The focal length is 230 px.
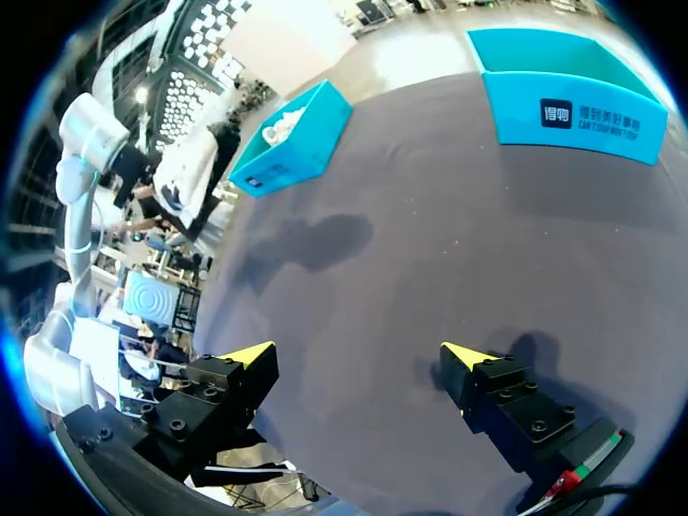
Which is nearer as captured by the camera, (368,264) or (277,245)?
(368,264)

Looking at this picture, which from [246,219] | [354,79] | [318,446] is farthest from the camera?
[354,79]

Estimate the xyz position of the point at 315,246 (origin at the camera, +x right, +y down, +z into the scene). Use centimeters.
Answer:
(-8.9, -3.6, 45.2)

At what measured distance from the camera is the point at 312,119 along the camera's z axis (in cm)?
48.5

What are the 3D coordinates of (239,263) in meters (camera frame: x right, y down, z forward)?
(-0.381, -0.001, 0.647)

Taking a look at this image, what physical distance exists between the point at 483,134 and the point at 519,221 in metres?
0.193

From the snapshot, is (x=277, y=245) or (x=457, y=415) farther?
(x=277, y=245)

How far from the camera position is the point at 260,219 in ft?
2.161

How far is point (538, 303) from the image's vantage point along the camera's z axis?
20.4 centimetres

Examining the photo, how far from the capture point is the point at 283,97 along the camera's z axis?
4.725 m

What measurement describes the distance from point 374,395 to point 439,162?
0.388 metres

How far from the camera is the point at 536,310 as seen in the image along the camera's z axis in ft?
0.663

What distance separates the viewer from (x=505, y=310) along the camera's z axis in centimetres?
22.6

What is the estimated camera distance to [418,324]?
284mm

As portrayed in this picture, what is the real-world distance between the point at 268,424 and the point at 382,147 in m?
0.651

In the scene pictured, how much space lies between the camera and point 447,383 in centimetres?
9.9

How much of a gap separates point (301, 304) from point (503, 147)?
1.531ft

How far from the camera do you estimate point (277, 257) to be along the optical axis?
52.2cm

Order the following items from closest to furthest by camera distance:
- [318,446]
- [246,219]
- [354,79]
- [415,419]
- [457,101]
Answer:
[415,419], [318,446], [457,101], [246,219], [354,79]

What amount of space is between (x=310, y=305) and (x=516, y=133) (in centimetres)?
47.3

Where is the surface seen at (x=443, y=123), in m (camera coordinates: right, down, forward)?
(0.174, -0.292, 0.379)

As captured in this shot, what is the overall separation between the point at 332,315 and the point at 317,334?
4.6 cm

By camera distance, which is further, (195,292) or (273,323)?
(195,292)
